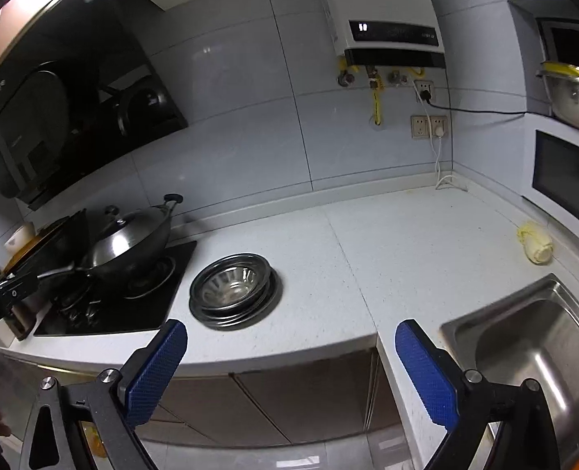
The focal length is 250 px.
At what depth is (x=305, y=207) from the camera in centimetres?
86.4

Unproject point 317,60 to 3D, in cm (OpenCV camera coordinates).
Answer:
(8.8, -54.9, 64.8)

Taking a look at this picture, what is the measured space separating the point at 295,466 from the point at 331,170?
3.914 ft

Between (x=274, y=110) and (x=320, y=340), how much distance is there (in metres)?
0.66

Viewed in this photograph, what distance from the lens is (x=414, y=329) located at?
0.291 feet

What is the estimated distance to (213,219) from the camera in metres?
0.86

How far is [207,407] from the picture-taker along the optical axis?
1.724 ft

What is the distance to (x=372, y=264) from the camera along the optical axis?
0.54m

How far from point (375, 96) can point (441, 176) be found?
420 millimetres

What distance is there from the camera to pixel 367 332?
1.277 feet

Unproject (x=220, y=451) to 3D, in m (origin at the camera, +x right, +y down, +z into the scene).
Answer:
(-0.321, 0.993, 0.809)

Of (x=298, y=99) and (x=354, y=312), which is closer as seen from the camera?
(x=354, y=312)

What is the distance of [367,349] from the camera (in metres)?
0.41

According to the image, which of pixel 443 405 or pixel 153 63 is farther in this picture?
pixel 153 63

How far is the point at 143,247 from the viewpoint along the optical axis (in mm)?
542

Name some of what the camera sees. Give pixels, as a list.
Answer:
- microwave (570, 178)
- steel sink (533, 343)
- yellow cloth (535, 244)

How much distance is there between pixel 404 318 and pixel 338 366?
15.6cm
